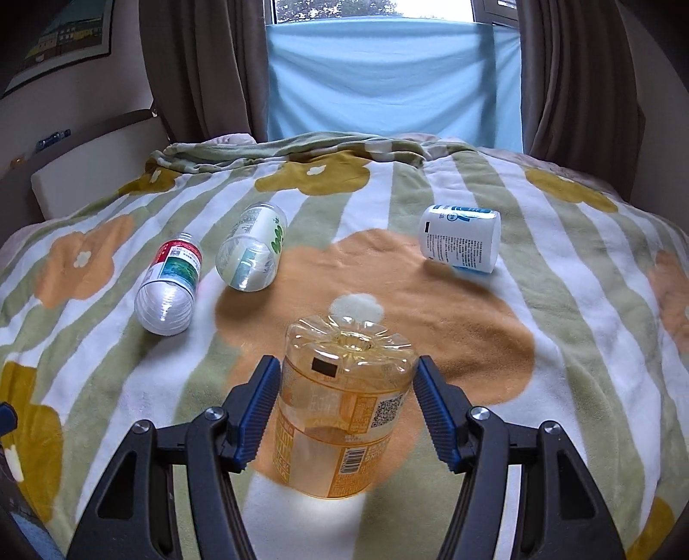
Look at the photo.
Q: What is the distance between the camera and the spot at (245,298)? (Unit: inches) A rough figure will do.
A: 10
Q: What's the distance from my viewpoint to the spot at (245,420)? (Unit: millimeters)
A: 74
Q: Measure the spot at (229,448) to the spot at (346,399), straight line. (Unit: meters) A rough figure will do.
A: 0.05
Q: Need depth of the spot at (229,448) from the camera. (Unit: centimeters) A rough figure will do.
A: 6
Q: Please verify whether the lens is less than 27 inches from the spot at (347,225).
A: Yes
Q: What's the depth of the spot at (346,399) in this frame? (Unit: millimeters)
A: 95
